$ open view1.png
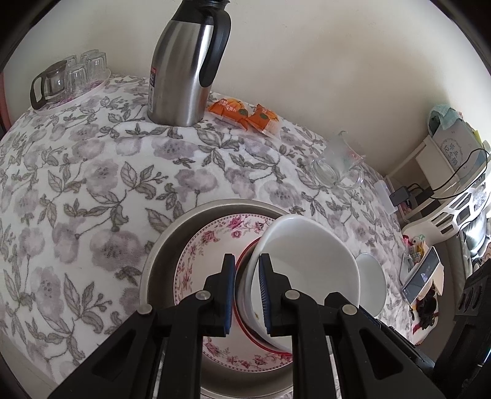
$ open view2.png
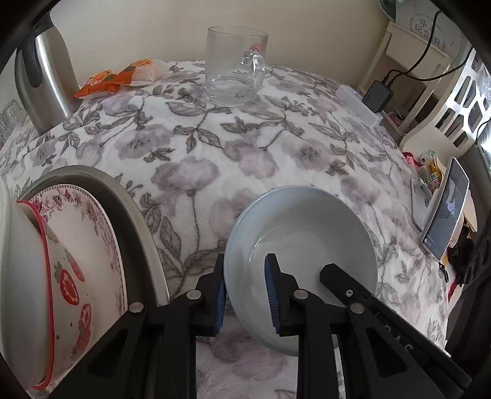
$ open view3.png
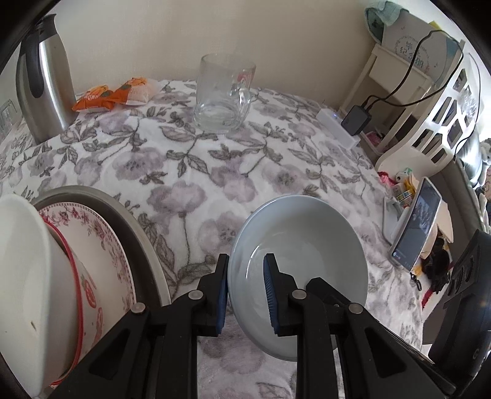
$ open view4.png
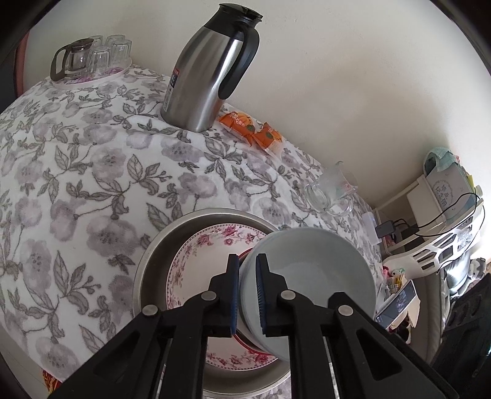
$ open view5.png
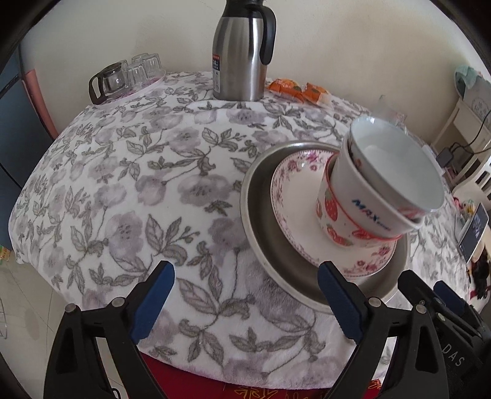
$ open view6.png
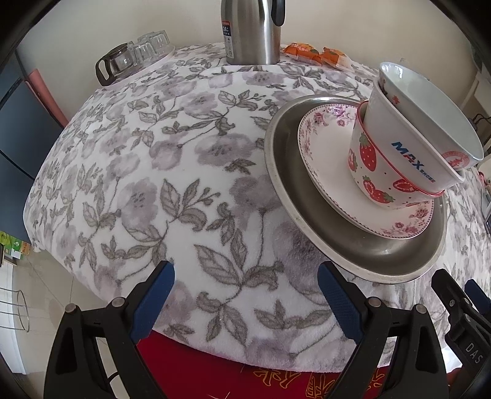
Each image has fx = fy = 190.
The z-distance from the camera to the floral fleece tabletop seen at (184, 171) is 8.9 inches.
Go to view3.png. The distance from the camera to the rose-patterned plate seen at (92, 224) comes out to 5.1 inches.
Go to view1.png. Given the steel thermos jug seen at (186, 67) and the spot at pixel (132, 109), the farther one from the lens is the spot at pixel (132, 109).
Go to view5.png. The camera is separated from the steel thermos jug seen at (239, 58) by 11.5 inches.
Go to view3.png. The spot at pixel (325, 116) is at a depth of 14.8 inches.
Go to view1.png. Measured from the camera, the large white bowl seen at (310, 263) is 6.7 inches away.
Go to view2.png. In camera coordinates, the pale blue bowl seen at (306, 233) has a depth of 5.7 inches.
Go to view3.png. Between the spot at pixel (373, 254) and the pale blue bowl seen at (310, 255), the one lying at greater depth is the spot at pixel (373, 254).
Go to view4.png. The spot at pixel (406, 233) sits 29.3 inches from the camera.
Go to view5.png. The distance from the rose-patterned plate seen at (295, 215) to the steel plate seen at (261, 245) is 2.9 inches.
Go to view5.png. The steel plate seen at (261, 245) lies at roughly 6.5 inches from the camera.
